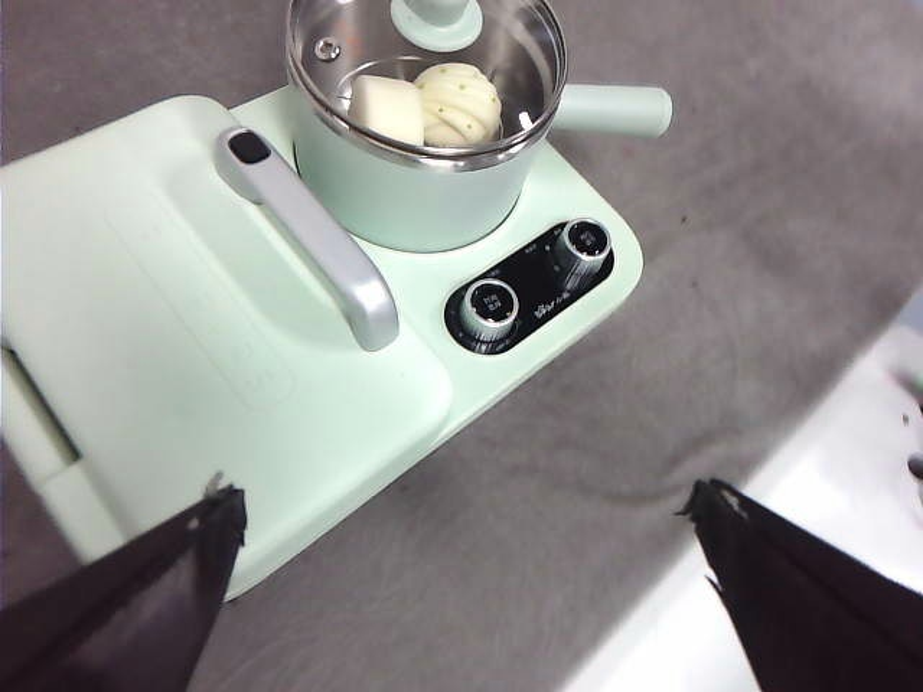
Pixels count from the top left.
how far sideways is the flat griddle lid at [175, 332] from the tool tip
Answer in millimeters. left by 149mm
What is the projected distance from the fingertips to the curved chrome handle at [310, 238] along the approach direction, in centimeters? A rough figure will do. 22cm
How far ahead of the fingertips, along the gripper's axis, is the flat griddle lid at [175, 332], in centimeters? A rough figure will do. 21cm
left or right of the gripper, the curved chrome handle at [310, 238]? left
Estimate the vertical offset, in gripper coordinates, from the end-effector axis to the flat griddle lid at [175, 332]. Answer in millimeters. down by 37mm
